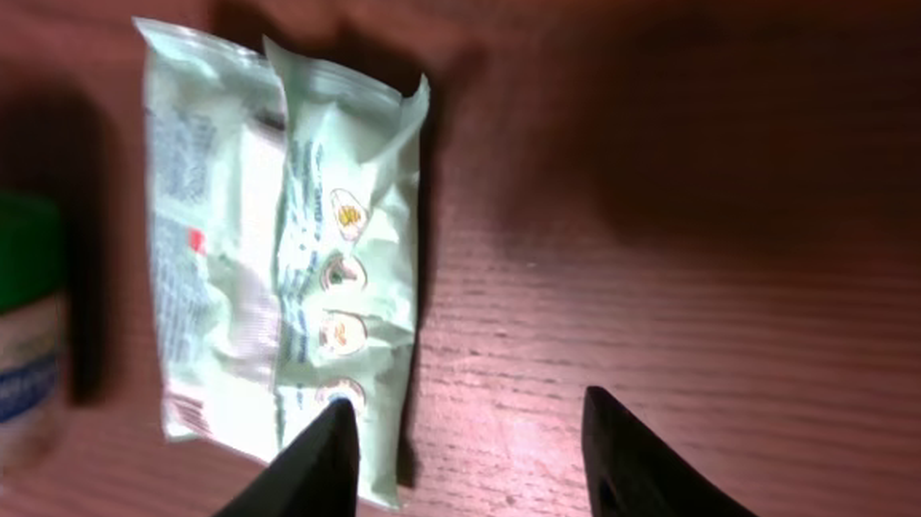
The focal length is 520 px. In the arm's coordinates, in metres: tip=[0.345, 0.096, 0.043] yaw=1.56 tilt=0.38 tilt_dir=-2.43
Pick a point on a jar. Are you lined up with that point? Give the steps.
Jar: pixel (7, 225)
Where the gripper would land: (505, 347)
Offset right in the picture ~ -0.137 m
Offset up in the picture ~ 0.033 m
Picture right, in the arm's axes = (cos(yaw), sin(yaw)) = (cos(1.56), sin(1.56)) = (0.011, 1.000)
Picture up, in the arm's axes = (-sin(yaw), cos(yaw)) = (-1.000, 0.011)
Move = offset right * picture right + offset up * picture up = -0.137 * (0.011, 1.000) + 0.033 * (-1.000, 0.011) = (-0.035, -0.137) m
New position = tip + move = (0.345, 0.096) + (-0.035, -0.137) = (0.310, -0.041) m
Distance to move = sqrt((-0.035)**2 + (-0.137)**2) = 0.141 m
Lined up (within 0.02 m)? 0.141 >= 0.02, so no
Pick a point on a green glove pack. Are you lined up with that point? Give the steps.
Green glove pack: pixel (283, 160)
Where the gripper would land: (505, 347)
Offset right in the picture ~ -0.049 m
Offset up in the picture ~ 0.050 m
Picture right, in the arm's axes = (cos(yaw), sin(yaw)) = (cos(1.56), sin(1.56)) = (0.011, 1.000)
Picture up, in the arm's axes = (-sin(yaw), cos(yaw)) = (-1.000, 0.011)
Move = offset right * picture right + offset up * picture up = -0.049 * (0.011, 1.000) + 0.050 * (-1.000, 0.011) = (-0.051, -0.048) m
New position = tip + move = (0.345, 0.096) + (-0.051, -0.048) = (0.294, 0.048) m
Distance to move = sqrt((-0.051)**2 + (-0.048)**2) = 0.070 m
Lined up (within 0.02 m)? 0.070 >= 0.02, so no
